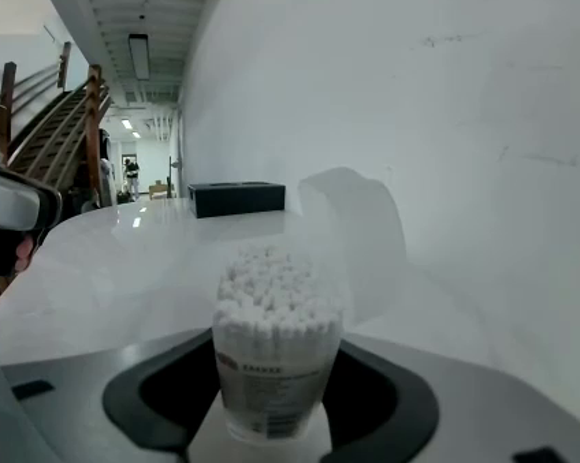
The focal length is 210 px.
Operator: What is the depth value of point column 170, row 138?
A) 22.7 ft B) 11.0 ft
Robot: B
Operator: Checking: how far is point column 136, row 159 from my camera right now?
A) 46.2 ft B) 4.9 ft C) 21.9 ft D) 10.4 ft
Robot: D
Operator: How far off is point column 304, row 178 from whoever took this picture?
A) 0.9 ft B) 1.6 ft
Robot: B
